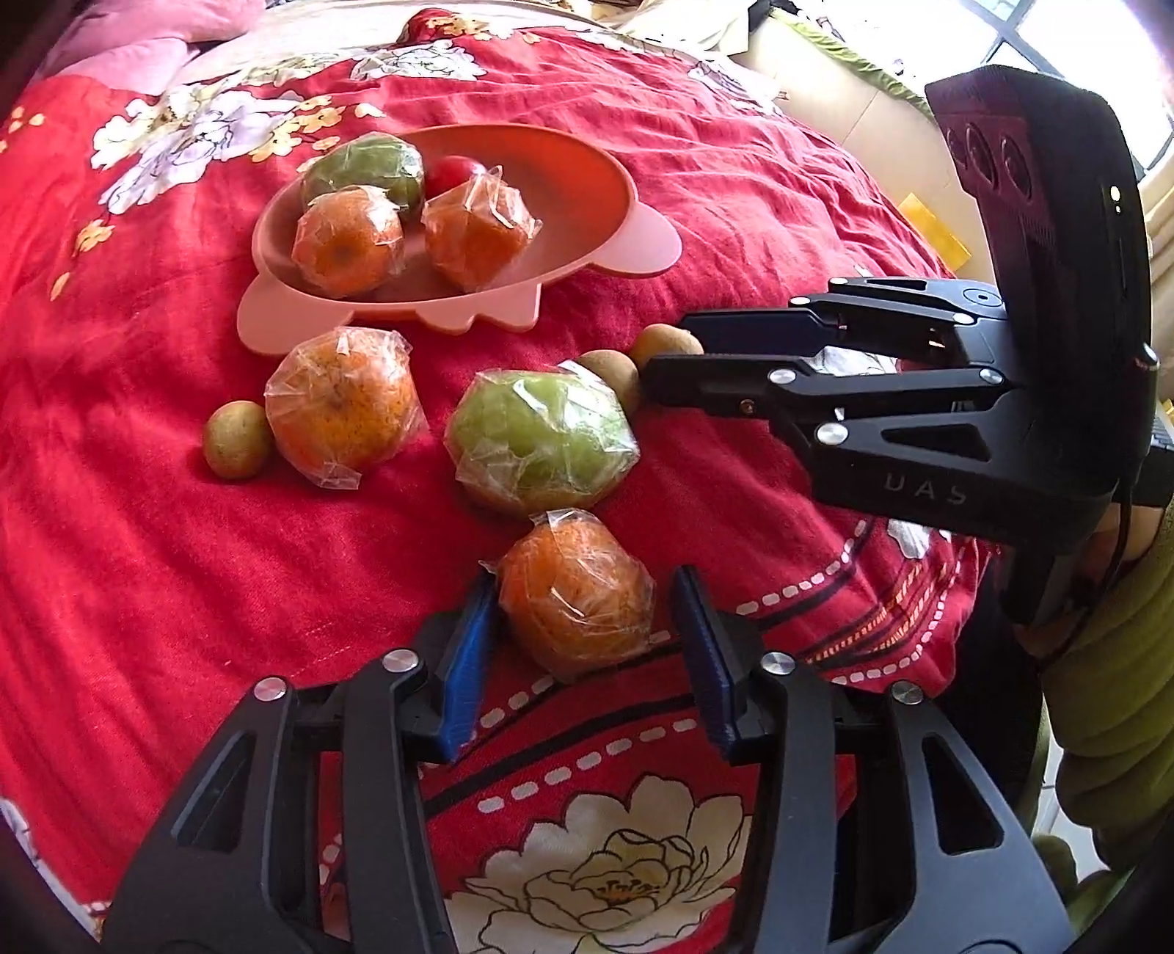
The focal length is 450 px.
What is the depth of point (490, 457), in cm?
10.3
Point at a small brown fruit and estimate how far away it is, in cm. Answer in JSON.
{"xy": [238, 439], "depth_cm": 9.5}
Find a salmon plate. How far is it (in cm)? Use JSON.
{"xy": [587, 191], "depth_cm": 17.4}
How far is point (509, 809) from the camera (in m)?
0.08
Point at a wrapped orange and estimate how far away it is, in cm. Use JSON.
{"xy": [574, 602], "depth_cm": 9.3}
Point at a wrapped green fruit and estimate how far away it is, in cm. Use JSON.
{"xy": [540, 439], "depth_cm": 10.5}
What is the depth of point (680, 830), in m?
0.09
